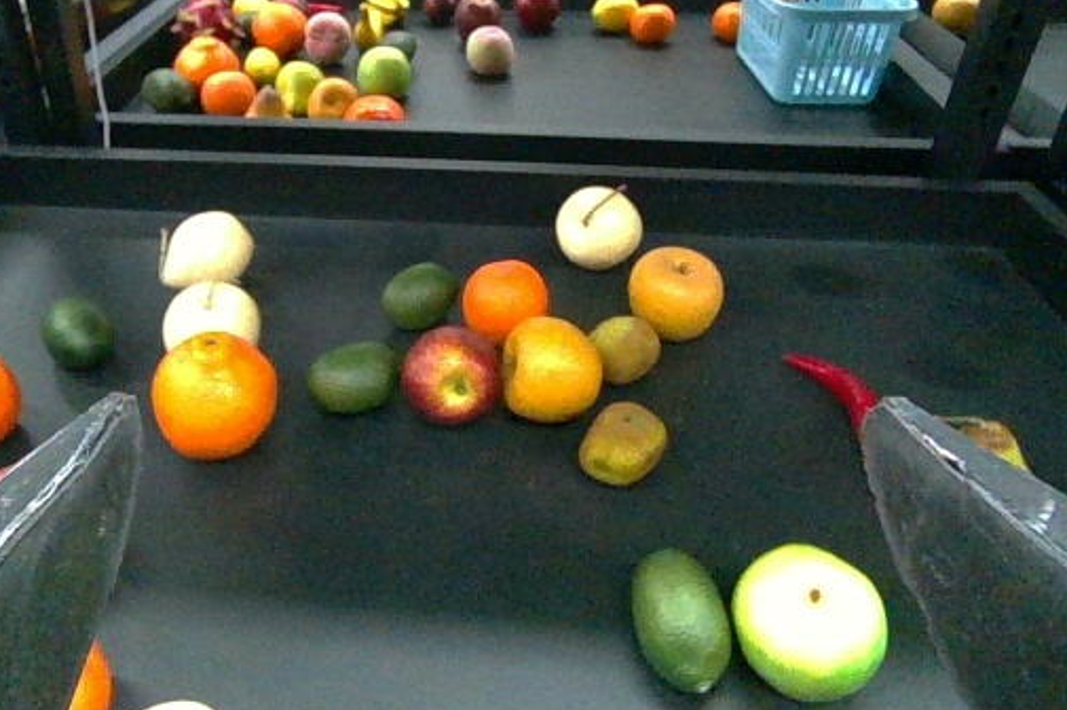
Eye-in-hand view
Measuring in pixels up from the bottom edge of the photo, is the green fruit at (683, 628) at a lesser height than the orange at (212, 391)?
yes
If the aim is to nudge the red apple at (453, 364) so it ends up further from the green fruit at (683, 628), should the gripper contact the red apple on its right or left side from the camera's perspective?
right
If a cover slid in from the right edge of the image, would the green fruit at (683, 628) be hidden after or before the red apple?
before
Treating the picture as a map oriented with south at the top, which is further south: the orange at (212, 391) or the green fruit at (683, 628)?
the orange
